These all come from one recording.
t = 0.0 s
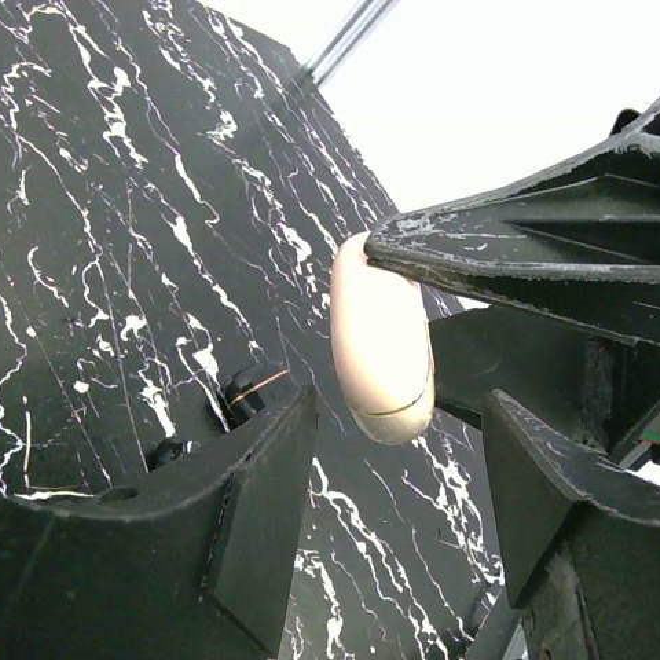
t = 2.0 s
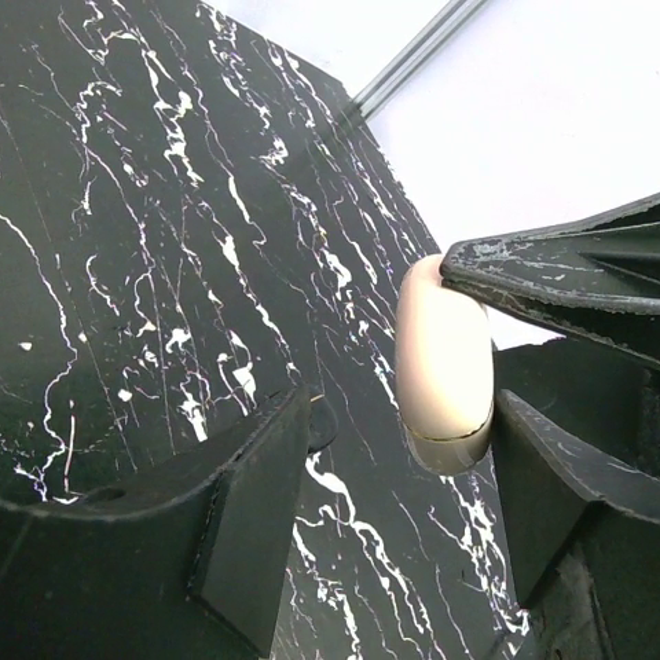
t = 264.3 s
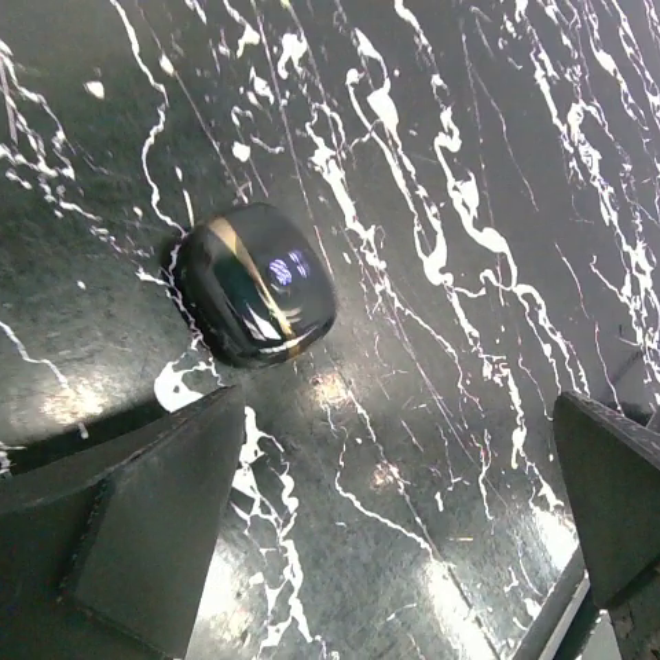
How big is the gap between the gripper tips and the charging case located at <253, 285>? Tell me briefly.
0.059 m, roughly.
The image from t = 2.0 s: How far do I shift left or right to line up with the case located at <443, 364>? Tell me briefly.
Maybe 0.011 m right.
